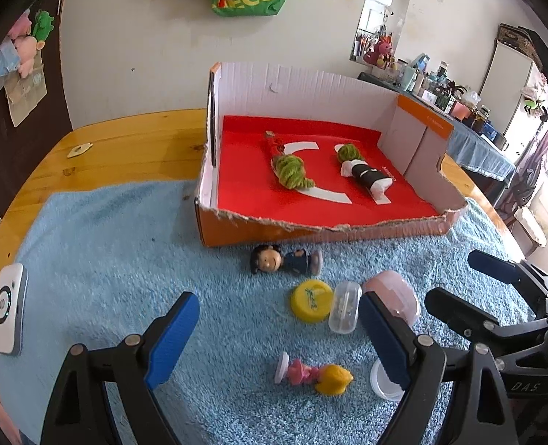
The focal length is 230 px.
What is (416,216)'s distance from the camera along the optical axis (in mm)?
209

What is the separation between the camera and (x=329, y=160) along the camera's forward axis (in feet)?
0.869

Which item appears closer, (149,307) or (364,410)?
(364,410)

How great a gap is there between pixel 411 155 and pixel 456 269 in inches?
6.38

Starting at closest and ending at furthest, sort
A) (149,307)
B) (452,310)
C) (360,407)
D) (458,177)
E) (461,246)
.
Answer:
(452,310) → (360,407) → (149,307) → (461,246) → (458,177)

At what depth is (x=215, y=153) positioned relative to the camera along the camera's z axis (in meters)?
0.222

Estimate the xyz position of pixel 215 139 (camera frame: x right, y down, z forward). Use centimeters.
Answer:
(-6.0, -8.6, 21.4)

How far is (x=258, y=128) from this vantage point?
28.1 centimetres

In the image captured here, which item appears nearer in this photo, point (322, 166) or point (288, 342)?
point (288, 342)

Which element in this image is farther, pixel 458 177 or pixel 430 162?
pixel 458 177

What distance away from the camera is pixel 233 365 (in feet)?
0.358

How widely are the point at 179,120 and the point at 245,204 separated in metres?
0.238

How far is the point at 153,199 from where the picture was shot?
18.7 cm

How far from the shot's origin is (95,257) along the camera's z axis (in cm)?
13.8

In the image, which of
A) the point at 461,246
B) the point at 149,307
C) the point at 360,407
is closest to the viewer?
the point at 360,407

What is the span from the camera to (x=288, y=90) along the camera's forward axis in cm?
25.2

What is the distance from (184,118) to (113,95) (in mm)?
1038

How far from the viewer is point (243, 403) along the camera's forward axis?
0.309 feet

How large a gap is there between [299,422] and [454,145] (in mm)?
1047

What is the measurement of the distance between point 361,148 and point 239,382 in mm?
317

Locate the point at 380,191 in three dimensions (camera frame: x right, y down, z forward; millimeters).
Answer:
(109, -33, 212)

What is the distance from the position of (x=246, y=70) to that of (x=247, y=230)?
0.207 metres

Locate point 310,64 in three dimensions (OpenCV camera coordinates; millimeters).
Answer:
(181, -826, 948)
